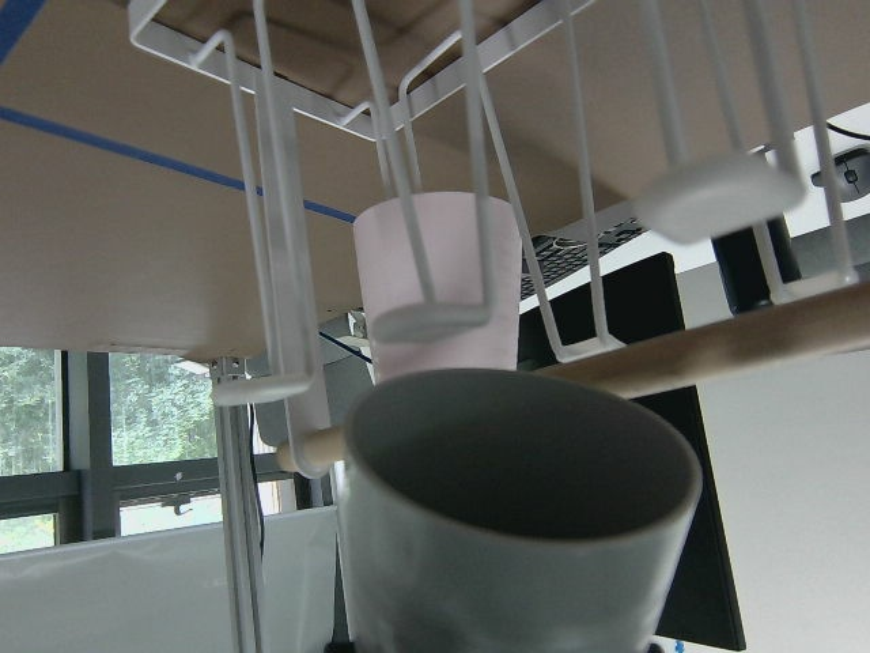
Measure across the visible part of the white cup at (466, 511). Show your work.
True size ≈ 6.4 cm
Opposite edges: (339, 511), (692, 511)
Apparent size = 692 − 339 = 353 px
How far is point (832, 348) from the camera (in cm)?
13.4
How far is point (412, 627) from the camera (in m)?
0.106
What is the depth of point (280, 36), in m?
0.265
